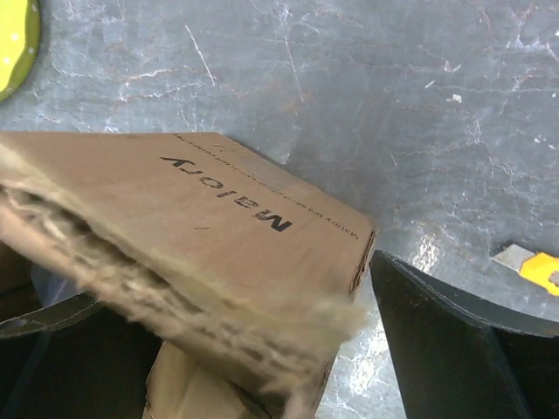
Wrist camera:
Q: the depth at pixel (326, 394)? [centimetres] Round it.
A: Estimated at 31cm.
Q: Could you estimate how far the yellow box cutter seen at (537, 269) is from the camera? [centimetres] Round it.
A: About 25cm from the camera.
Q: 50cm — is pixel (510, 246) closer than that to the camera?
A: yes
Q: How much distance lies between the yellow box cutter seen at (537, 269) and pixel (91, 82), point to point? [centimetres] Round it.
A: Estimated: 45cm.
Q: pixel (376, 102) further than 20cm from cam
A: yes
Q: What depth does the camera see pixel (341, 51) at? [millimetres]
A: That's 286mm.
